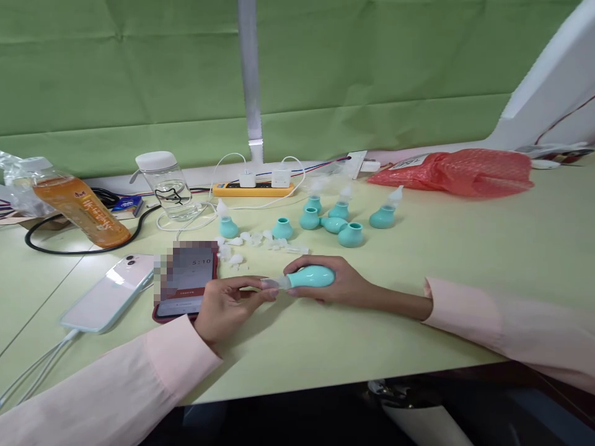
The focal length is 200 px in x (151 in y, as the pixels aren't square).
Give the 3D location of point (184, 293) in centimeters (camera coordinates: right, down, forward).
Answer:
(-15.3, 13.0, 24.2)

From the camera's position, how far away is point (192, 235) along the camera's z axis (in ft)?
1.16

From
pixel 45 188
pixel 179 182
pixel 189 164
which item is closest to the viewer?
pixel 45 188

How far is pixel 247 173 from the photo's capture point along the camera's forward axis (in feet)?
1.56

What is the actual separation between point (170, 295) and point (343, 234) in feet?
0.96

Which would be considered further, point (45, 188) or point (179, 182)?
point (179, 182)

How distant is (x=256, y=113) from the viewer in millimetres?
536

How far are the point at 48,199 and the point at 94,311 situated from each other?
221 mm

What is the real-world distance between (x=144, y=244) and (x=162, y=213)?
5.23 inches

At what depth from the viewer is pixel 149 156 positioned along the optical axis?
295 mm

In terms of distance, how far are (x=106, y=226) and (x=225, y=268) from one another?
24.1cm

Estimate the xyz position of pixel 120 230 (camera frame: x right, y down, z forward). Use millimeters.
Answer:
(-340, 19, 312)

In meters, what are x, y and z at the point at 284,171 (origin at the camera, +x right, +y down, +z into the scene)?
(-0.033, -0.165, 0.480)

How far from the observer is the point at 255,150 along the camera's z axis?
22.22 inches

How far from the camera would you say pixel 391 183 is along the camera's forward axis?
0.59 meters

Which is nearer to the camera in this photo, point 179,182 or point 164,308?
point 164,308

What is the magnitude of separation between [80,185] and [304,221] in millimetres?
387

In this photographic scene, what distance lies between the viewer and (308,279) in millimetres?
237

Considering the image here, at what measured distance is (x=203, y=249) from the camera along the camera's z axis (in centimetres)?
31.0

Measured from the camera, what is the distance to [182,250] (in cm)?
30.1

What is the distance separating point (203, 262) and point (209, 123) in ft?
1.52

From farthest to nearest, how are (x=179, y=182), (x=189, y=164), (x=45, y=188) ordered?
(x=189, y=164), (x=179, y=182), (x=45, y=188)
